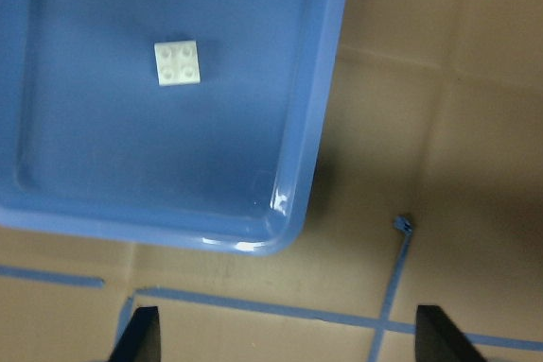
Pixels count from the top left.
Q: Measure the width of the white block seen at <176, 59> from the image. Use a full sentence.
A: The white block seen at <176, 59> is roughly 0.031 m across.
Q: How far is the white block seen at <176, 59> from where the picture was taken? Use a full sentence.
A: Along the camera's viewing axis, the white block seen at <176, 59> is 0.341 m out.
